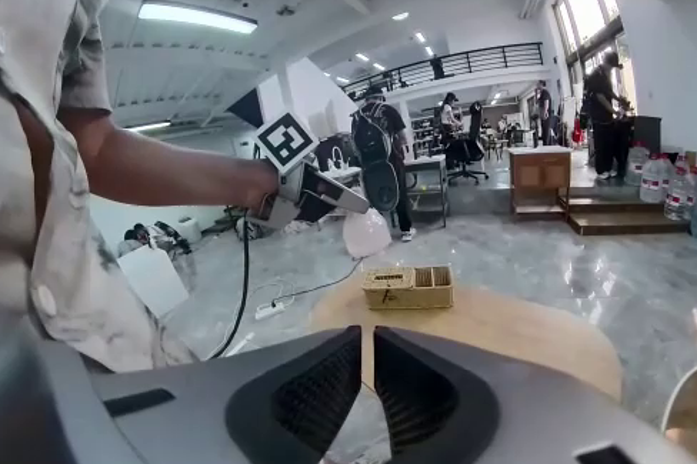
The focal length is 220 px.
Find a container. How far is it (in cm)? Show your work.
Position in the image: (404, 287)
Endpoints: (363, 289), (451, 286)
Span in pixels = sqrt((451 - 363)**2 + (289 - 286)**2) = 88 px
Physical span ~ 30.8 cm
Distance from the camera = focal length * physical span / span in pixels = 220 * 30.8 / 88 = 77.0 cm
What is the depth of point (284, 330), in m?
1.421
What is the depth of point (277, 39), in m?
2.597
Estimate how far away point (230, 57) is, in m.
2.494
